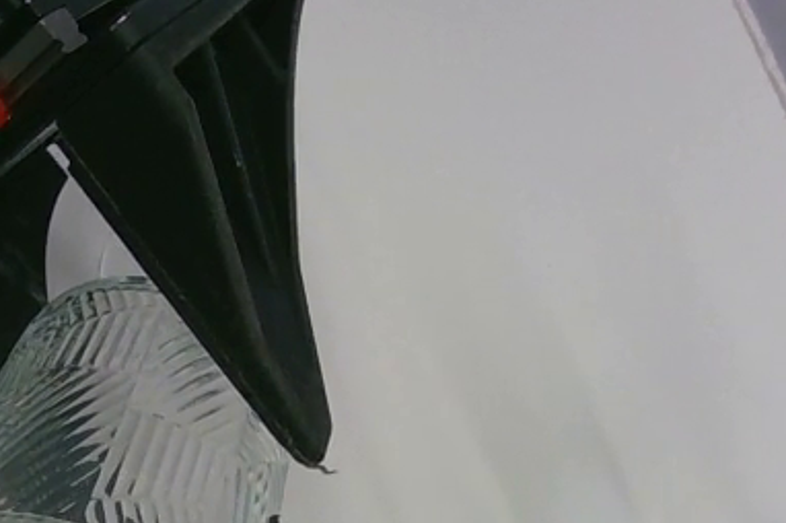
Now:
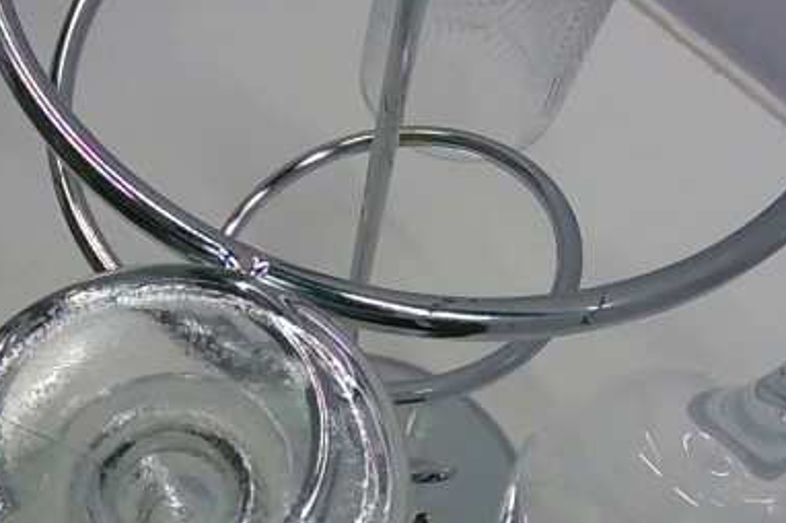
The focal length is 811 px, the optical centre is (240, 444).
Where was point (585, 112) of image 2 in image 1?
[778, 351]
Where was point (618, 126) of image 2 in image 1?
out of view
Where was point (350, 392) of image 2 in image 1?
moved
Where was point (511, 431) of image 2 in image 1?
out of view
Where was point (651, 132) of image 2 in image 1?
out of view
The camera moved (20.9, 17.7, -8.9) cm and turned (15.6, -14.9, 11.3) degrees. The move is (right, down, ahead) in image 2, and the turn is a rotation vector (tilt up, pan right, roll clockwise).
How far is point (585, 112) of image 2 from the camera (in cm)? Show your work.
In image 1: (778, 351)
Lens distortion: too large to triangulate
Depth ≈ 45.4 cm
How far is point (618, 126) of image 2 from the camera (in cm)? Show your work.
In image 1: out of view, so can't triangulate
Depth ≈ 44.8 cm
